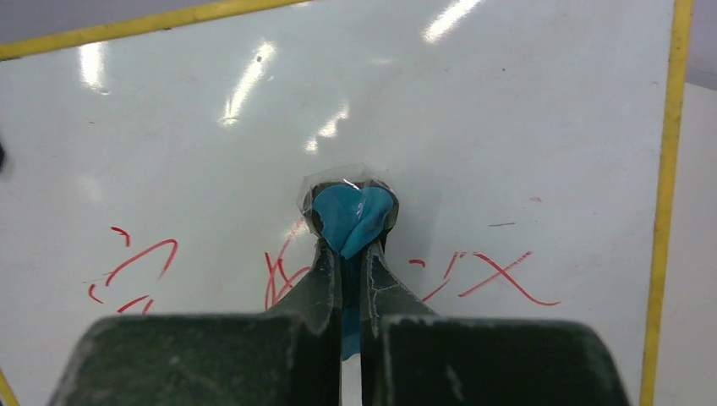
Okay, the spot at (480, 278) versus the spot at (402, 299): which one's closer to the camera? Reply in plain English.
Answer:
The spot at (402, 299) is the nearer one.
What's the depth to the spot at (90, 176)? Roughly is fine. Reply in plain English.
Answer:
Maybe 0.16 meters.
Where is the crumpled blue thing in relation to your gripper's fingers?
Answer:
Between the fingertips
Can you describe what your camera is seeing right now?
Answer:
My dark gripper reaches in from the bottom of the view, with a crumpled teal-blue item between its fingertips. Beyond it is a glossy white board with yellow edging, marked with red strokes and showing bright light reflections.
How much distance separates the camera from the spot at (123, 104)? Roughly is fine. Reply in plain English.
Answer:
Roughly 0.15 meters.
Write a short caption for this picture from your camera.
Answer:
A robot gripper holds a crumpled blue wad over a white board with red marker strokes.
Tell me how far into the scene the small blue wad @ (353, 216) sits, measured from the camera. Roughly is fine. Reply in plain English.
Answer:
I'd estimate 0.12 meters.
